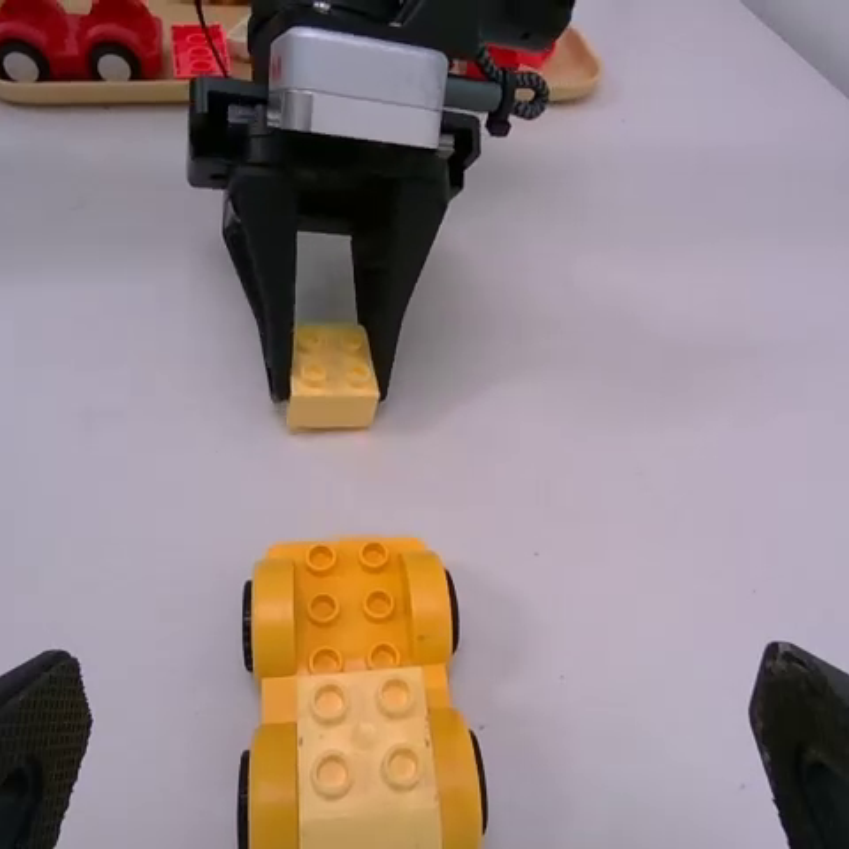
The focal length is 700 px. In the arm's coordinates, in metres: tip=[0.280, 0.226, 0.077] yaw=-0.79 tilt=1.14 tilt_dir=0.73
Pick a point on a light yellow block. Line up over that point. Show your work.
Light yellow block: at (368, 752)
Going straight down, the gripper lands at: (379, 807)
Gap right in the picture ≈ -0.003 m
Gap up in the picture ≈ 0.011 m
Picture right, in the arm's axes = (cos(yaw), sin(yaw)) = (cos(-0.79), sin(-0.79)) = (0.704, -0.710)
Picture up, in the arm's axes = (-sin(yaw), cos(yaw)) = (0.710, 0.704)
Move = gap right · picture right + gap up · picture up = -0.003 · (0.704, -0.710) + 0.011 · (0.710, 0.704) = (0.006, 0.010) m
New position = tip + move = (0.280, 0.226) + (0.006, 0.010) = (0.286, 0.236) m
Length of the move = √(0.006² + 0.010²) = 0.012 m
Lined up before the move (within 0.02 m)? 0.012 < 0.02, so yes
